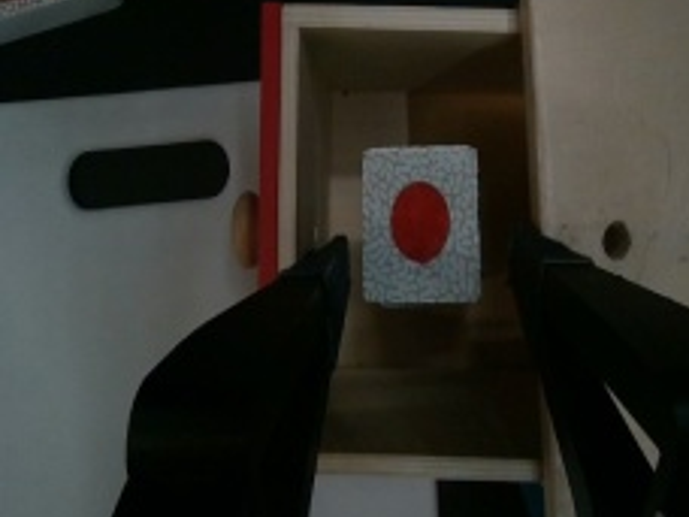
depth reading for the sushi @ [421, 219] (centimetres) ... 15.6
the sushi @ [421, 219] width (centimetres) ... 3.8
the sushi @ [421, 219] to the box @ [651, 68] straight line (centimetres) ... 8.1
